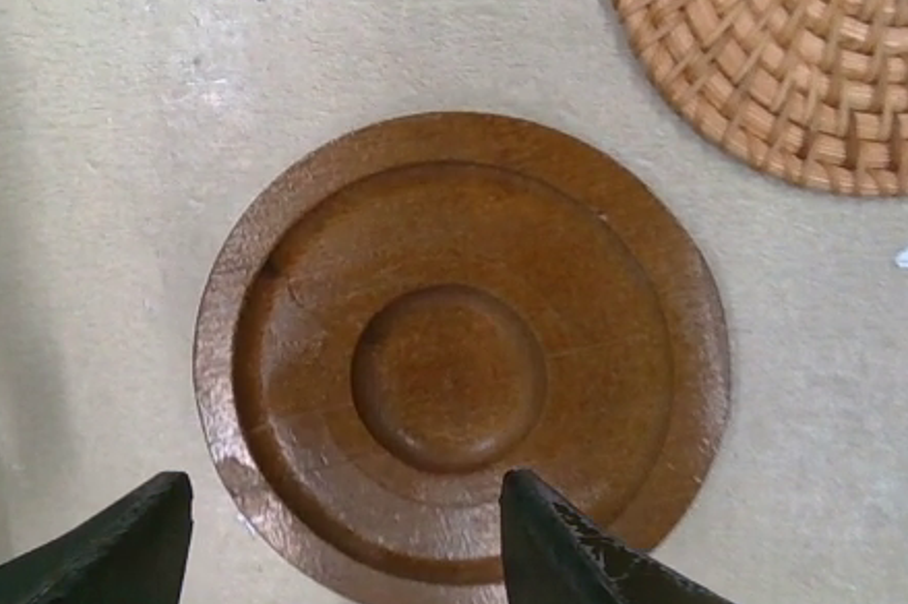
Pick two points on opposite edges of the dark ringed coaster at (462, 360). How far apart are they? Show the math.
Actual size ≈ 11.0 cm
Edge pixels: (222, 478), (694, 242)
Size in pixels = √((694 - 222)² + (478 - 242)²) = 528 px
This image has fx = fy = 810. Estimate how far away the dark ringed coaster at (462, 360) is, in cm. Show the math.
Distance from the camera = focal length × actual size / size in pixels = 810 × 11.0 / 528 = 16.9 cm
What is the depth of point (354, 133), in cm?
15.8
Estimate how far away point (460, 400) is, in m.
0.17
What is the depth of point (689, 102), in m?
0.15
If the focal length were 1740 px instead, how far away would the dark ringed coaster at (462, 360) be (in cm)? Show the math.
Distance from the camera = focal length × actual size / size in pixels = 1740 × 11.0 / 528 = 36.2 cm
